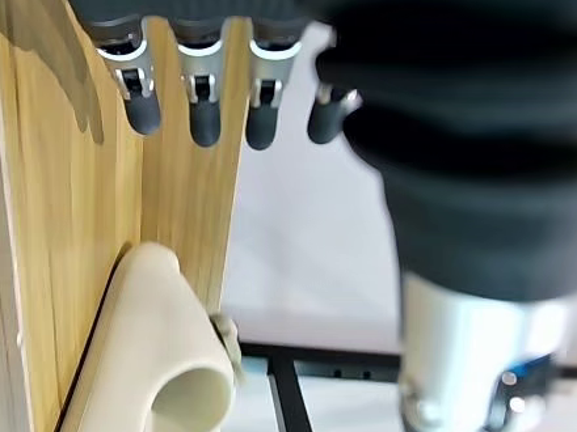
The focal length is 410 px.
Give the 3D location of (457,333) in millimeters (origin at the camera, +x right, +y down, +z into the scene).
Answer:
(30, 21, 77)

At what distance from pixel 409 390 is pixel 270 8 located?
0.085 m

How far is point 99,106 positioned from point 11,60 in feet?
0.244

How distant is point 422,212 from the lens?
0.062 m

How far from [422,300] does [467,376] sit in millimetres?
21

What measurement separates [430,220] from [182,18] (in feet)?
0.184

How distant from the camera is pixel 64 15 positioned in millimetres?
111

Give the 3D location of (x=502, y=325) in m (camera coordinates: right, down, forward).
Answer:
(0.037, 0.019, 0.073)

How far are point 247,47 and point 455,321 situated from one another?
9.81 inches

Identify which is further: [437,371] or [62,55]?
[62,55]

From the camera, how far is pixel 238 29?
0.268 metres

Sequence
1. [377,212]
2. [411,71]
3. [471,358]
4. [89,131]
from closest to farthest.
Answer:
1. [411,71]
2. [471,358]
3. [89,131]
4. [377,212]

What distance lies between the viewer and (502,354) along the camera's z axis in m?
0.078

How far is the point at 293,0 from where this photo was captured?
0.064 m

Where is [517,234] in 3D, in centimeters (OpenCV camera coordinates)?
(3.2, 0.3, 5.9)

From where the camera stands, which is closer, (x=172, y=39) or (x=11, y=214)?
(x=11, y=214)

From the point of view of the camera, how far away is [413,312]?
0.081 m

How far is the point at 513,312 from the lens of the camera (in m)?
0.071

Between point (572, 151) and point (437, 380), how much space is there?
0.176 ft

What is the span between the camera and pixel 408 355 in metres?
0.089

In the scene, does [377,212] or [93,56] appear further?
[377,212]

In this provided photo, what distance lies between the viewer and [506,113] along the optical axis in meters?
0.051

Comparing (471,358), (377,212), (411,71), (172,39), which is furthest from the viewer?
(377,212)
